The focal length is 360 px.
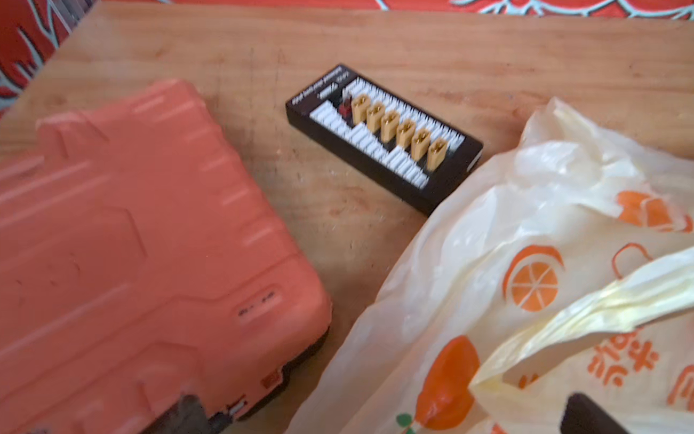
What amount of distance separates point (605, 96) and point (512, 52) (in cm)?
9.4

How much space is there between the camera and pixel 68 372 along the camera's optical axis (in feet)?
0.487

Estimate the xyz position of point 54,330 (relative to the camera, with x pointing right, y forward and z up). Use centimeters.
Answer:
(-11.5, 15.7, -4.2)

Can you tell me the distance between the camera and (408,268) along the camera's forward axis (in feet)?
0.572

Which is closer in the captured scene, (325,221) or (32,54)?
(325,221)

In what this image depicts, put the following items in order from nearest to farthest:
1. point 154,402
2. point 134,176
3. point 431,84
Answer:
point 154,402
point 134,176
point 431,84

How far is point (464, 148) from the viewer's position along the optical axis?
25.1 centimetres

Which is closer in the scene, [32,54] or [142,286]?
[142,286]

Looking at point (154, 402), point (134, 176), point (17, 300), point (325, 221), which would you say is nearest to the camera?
point (154, 402)

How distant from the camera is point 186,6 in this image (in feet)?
1.326

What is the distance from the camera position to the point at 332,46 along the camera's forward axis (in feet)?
1.162

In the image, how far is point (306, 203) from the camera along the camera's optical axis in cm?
25.4

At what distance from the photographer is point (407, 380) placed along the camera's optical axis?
5.95 inches

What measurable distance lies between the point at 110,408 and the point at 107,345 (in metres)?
0.023

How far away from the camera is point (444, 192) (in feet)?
0.759

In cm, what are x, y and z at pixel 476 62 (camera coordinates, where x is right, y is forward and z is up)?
(12.7, 33.3, 14.0)

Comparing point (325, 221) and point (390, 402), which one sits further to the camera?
point (325, 221)

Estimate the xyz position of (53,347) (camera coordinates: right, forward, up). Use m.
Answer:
(-0.113, 0.154, -0.047)

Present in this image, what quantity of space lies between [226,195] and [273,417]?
0.354 feet

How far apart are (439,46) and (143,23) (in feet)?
1.003

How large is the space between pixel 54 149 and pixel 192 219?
97mm

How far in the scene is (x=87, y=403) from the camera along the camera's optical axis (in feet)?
0.467

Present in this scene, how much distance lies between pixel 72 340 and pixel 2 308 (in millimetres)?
35
